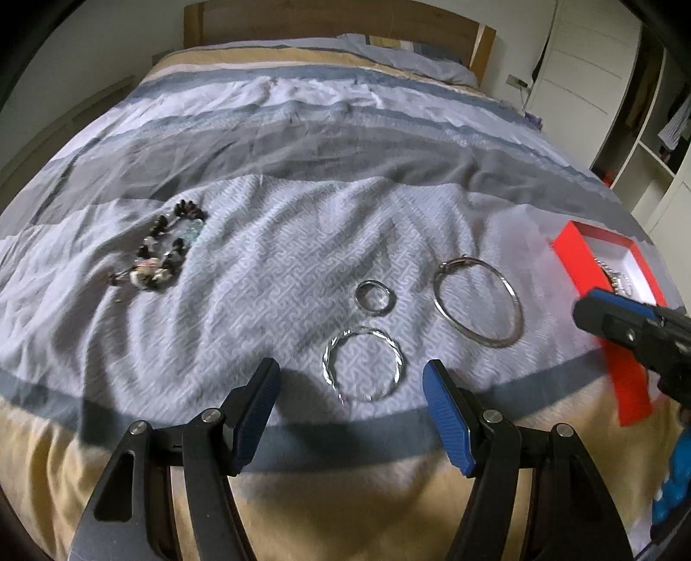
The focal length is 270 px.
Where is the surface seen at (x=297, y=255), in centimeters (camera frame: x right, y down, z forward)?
(-3.2, -2.3, 15.5)

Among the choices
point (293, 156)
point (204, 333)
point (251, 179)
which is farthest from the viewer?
point (293, 156)

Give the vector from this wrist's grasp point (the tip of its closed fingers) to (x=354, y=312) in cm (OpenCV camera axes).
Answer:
(0.2, -2.5, 1.0)

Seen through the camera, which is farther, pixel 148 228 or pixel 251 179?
pixel 251 179

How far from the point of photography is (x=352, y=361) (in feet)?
0.411

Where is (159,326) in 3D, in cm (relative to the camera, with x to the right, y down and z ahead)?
(-10.4, 1.8, 11.7)

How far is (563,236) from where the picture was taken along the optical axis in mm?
202

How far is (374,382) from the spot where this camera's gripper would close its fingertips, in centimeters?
1.6

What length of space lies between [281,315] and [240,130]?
27.1 centimetres

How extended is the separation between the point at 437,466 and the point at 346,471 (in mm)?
42

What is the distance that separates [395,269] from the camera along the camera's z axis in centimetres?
16.0

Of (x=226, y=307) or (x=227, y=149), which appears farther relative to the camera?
(x=227, y=149)

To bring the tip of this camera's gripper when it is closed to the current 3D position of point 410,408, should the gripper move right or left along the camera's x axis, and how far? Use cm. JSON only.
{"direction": "right", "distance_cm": 2.8}

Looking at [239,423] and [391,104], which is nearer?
[239,423]

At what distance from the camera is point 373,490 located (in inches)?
3.60

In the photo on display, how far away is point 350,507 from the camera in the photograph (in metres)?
0.086

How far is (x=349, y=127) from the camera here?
290 millimetres

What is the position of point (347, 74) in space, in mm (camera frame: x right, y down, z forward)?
(-11, -692, 625)

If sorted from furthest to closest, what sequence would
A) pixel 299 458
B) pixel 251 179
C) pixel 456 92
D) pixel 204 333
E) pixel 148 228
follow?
pixel 456 92 > pixel 251 179 > pixel 148 228 > pixel 204 333 > pixel 299 458

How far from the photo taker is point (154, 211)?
0.165m

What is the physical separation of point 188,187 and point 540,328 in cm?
30.4

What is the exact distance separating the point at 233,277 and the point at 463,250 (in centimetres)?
15.6

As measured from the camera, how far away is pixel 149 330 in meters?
0.114

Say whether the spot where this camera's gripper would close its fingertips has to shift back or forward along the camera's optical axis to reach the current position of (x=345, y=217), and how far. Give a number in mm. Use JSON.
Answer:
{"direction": "forward", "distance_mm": 49}

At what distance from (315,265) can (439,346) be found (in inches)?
3.27

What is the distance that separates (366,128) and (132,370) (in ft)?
1.141

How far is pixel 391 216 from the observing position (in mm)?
189
